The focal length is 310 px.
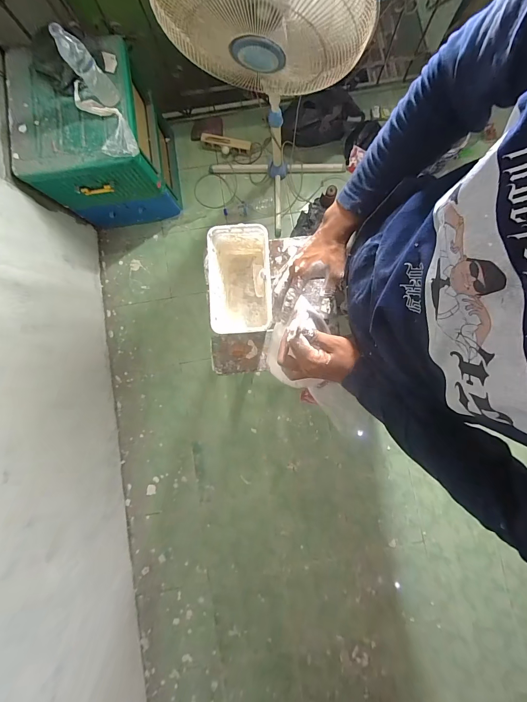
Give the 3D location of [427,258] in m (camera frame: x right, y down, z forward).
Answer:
(0.170, -0.098, 0.298)

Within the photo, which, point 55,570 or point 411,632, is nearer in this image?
point 55,570

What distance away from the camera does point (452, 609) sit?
4.564ft

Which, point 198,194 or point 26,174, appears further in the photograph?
point 198,194

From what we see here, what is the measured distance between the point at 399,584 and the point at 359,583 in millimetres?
180

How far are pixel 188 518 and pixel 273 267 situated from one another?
1.228 m

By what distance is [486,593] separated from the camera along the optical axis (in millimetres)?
1386

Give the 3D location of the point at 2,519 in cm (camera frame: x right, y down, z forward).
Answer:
(-66.6, 41.6, 92.8)

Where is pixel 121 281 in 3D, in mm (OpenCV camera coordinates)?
(-630, -337, 1429)

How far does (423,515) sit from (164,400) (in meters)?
1.216

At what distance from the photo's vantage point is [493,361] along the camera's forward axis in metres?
0.236

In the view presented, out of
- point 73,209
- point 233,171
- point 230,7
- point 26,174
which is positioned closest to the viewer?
point 230,7

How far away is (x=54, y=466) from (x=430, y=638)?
5.216ft

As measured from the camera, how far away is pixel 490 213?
0.630 ft

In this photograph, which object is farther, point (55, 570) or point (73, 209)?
point (73, 209)

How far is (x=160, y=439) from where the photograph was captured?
1.457m

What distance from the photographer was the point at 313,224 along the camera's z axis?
130.3 centimetres

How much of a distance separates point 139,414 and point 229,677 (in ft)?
3.677

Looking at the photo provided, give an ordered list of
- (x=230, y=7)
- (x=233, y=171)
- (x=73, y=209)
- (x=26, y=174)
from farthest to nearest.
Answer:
(x=233, y=171) > (x=73, y=209) > (x=26, y=174) > (x=230, y=7)

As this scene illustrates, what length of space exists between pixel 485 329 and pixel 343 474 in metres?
1.280

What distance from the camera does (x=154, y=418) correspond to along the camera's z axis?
1448 mm

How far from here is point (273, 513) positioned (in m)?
1.446

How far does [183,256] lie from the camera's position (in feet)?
4.549
